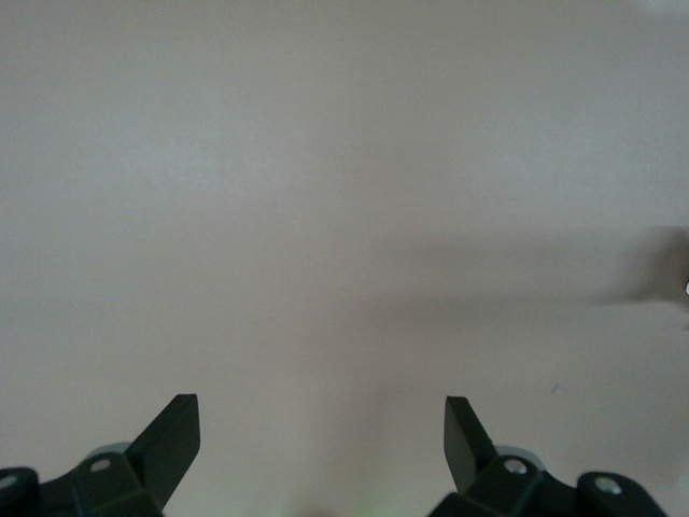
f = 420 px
Input: Give an estimate of the distance between the surface at column 208, row 100 and the surface at column 254, row 68. Give it in centimetres. Leave out the unit.
Output: 8.0
Input: Give the depth of the surface at column 285, row 213 relative to the camera. Give it in centimetres. Leave out the unit.
Output: 61.9
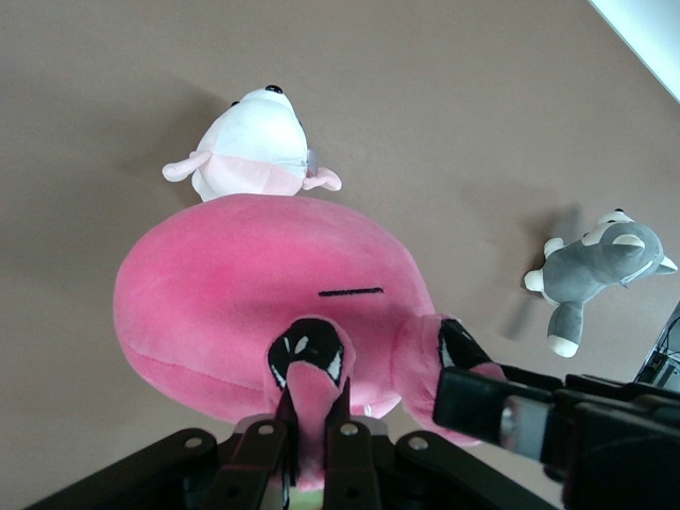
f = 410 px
Input: Give an estimate of the distance between the surface at column 274, row 412 and the surface at column 294, row 327. Give it in centimetres. Leave out the unit.
Output: 3.3
Input: Give the depth of the surface at column 202, row 282 relative to the camera. Give it in centimetres. Leave out the unit.
Output: 18.8
